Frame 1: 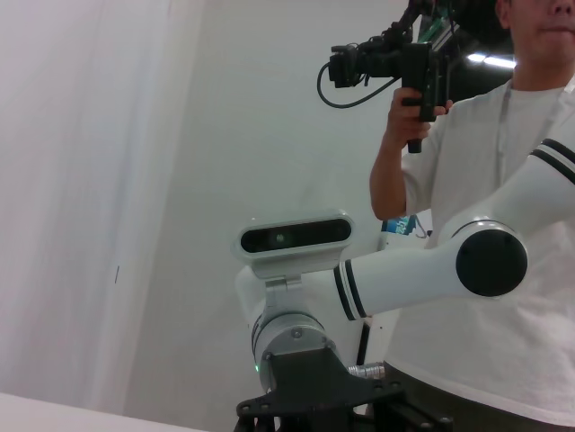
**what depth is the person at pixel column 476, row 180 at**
89.3 centimeters.

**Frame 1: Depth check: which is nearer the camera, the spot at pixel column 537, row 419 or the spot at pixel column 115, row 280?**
The spot at pixel column 537, row 419.

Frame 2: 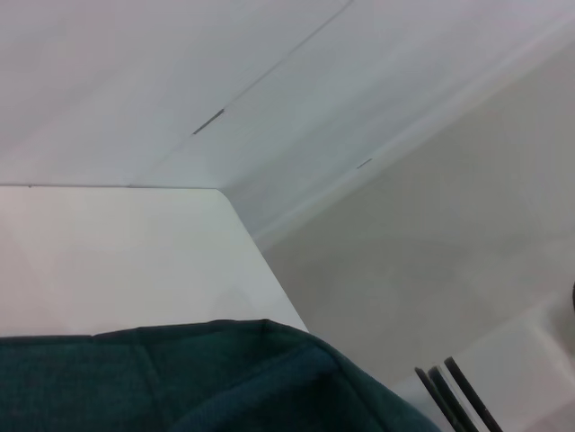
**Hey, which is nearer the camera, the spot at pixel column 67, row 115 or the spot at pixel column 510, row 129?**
The spot at pixel column 67, row 115.

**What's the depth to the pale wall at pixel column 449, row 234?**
153.0 centimeters.

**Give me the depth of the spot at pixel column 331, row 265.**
162.5 centimeters.

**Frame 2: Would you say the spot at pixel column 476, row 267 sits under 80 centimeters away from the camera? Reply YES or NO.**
NO.

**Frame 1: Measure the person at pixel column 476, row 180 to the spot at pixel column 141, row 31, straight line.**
70.0 centimeters.

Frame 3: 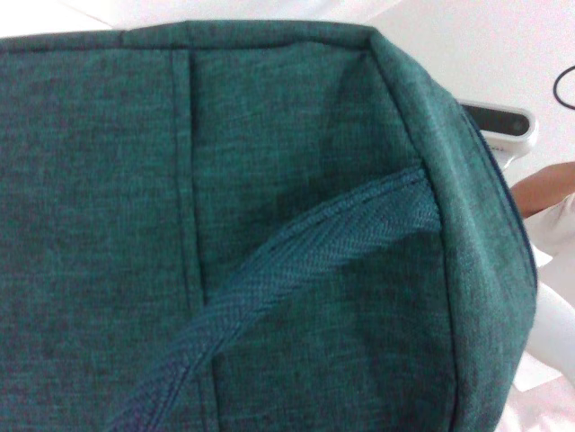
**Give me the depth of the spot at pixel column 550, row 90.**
146.2 centimeters.

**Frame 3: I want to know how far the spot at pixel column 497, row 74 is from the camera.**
147.5 centimeters.

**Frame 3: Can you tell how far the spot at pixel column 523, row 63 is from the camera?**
146.0 centimeters.

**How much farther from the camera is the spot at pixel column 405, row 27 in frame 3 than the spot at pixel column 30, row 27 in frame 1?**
78.4 centimeters.

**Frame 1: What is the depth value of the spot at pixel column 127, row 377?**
155.5 centimeters.

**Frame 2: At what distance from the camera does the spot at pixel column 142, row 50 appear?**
40.8 centimeters.

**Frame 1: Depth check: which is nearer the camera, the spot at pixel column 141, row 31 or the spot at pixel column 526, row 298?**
The spot at pixel column 526, row 298.

